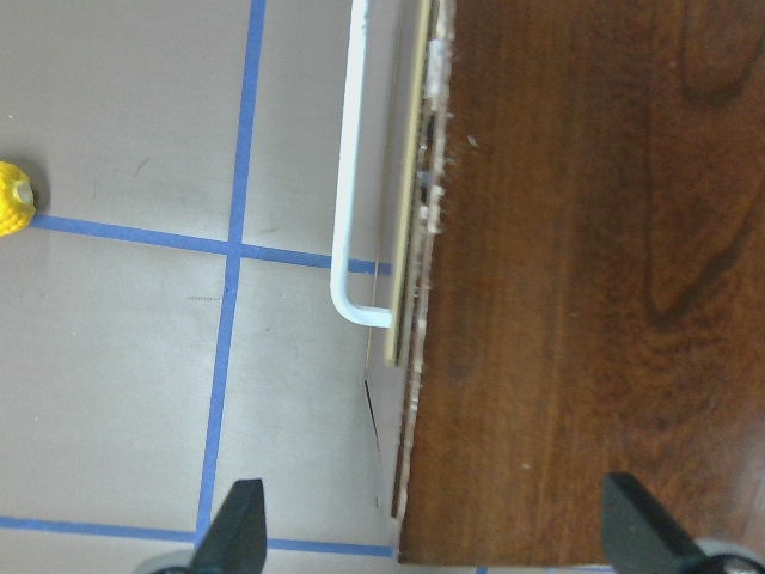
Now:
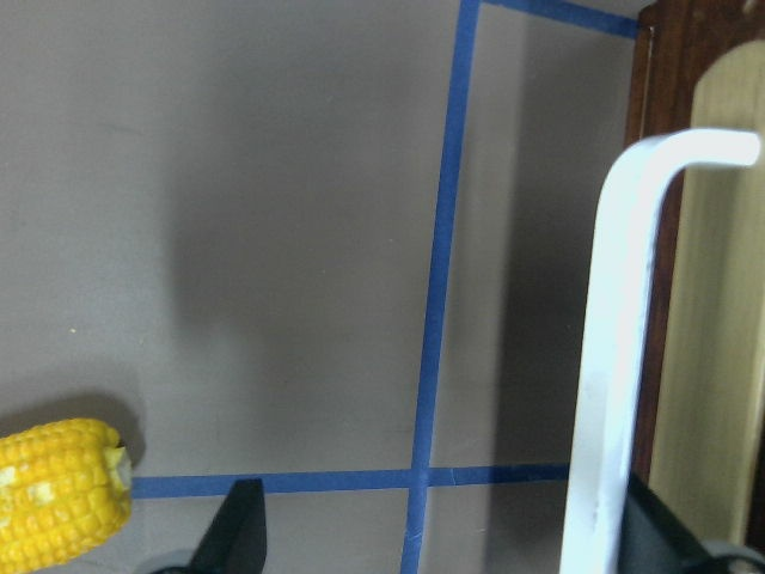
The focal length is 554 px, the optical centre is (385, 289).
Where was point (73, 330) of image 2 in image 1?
[10, 116]
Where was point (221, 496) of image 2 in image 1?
[97, 237]
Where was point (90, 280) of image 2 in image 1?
[19, 85]
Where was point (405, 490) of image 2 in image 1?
[224, 256]
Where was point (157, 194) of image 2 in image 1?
[59, 34]
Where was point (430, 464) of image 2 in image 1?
[243, 240]
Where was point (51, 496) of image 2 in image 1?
out of view
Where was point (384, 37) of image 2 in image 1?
out of view
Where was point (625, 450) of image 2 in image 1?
moved
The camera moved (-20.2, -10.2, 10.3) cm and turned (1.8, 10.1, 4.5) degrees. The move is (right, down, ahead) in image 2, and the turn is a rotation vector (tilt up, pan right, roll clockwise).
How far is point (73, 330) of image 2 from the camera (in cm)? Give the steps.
Match in image 1: (10, 116)
Lens distortion: small
Without the rotation = (10, 116) rotated by (-1.8, -10.1, -4.5) degrees = (-163, 148)
Parallax in x = -163 - 73 = -236 px
Pixels from centre = -163 - 385 = -548 px
Depth = (focal length × move right - pixels from centre × move ahead) / parallax = (554 × (-20.2) - (-548) × 10.3) / (-236) = (-11190.8 - (-5644.4)) / (-236) = -5546.4 / (-236) = 23.5 cm
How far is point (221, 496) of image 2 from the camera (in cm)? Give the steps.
Match in image 1: (97, 237)
Lens distortion: small
Without the rotation = (97, 237) rotated by (-1.8, -10.1, -4.5) degrees = (-43, 279)
Parallax in x = -43 - 221 = -264 px
Pixels from centre = -43 - 385 = -428 px
Depth = (focal length × move right - pixels from centre × move ahead) / parallax = (554 × (-20.2) - (-428) × 10.3) / (-264) = (-11190.8 - (-4408.4)) / (-264) = -6782.4 / (-264) = 25.7 cm
